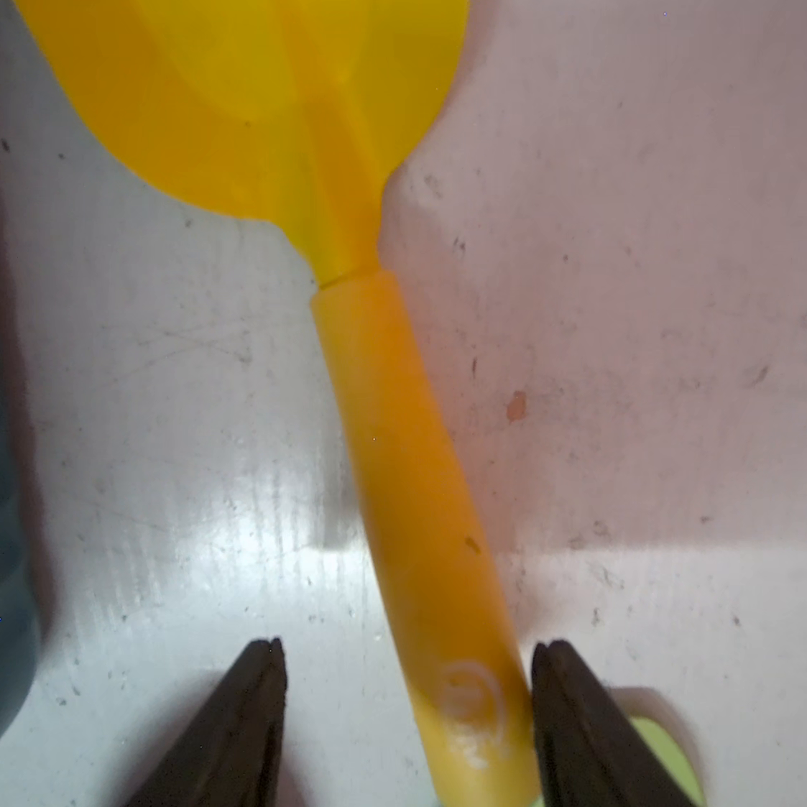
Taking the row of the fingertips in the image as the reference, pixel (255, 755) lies below it.
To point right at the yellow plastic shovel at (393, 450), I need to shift 0.5 cm left and 4.1 cm up.
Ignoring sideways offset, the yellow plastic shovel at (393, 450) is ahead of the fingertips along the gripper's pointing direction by 1.1 cm.
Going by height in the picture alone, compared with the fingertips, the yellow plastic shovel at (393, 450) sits higher.
